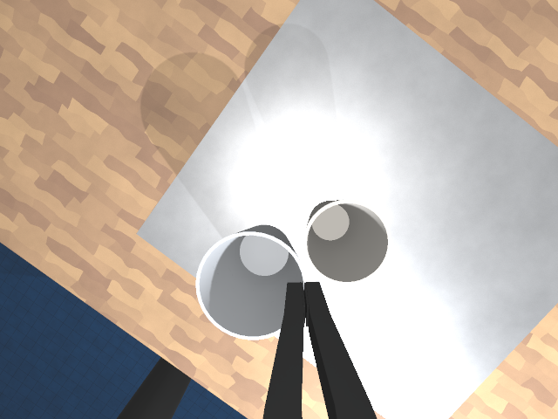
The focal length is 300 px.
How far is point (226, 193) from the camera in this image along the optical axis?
34.7 cm

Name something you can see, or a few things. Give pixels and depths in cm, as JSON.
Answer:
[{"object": "cup", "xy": [248, 282], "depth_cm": 32.9}]

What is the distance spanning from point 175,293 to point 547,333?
1.437 feet

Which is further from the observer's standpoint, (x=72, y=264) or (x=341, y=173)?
(x=72, y=264)

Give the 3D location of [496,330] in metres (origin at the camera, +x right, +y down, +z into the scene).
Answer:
(0.254, 0.141, 0.351)

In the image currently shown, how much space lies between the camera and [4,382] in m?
1.388

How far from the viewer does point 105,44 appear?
13.18 inches

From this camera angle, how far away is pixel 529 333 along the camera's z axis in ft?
1.149

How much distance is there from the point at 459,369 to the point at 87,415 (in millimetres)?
1684

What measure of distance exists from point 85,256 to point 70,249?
0.065ft

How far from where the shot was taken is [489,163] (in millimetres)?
330

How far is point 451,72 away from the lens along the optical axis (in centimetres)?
32.1

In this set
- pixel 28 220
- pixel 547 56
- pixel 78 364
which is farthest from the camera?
pixel 78 364

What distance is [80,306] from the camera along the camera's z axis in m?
1.327

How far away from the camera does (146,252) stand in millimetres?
360

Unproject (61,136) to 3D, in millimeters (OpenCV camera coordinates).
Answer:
(-252, -84, 349)

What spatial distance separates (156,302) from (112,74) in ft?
0.880

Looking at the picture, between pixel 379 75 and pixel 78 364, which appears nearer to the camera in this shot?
pixel 379 75
